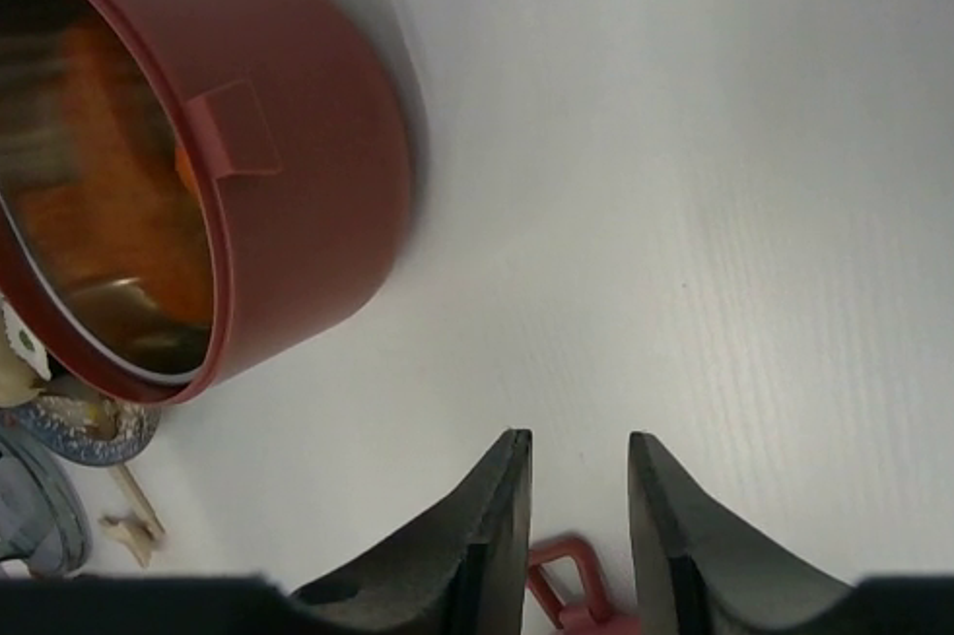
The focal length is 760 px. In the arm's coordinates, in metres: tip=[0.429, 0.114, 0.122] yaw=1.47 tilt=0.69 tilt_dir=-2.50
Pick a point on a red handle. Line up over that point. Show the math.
Red handle: pixel (593, 608)
Spot straight below the gripper: (754, 295)
Error right in the picture ≈ -0.056 m
Error up in the picture ≈ -0.143 m
Picture right, in the arm's axes = (cos(yaw), sin(yaw)) = (cos(1.47), sin(1.47)) = (0.101, 0.995)
Picture up, in the arm's axes = (-sin(yaw), cos(yaw)) = (-0.995, 0.101)
Move = error right * picture right + error up * picture up = -0.056 * (0.101, 0.995) + (-0.143) * (-0.995, 0.101) = (0.137, -0.070) m
Target = tip + move = (0.429, 0.114) + (0.137, -0.070) = (0.566, 0.044) m
Distance to move = sqrt(0.137^2 + (-0.070)^2) = 0.154 m
Lined up before moving (within 0.02 m)? 0.154 >= 0.02, so no
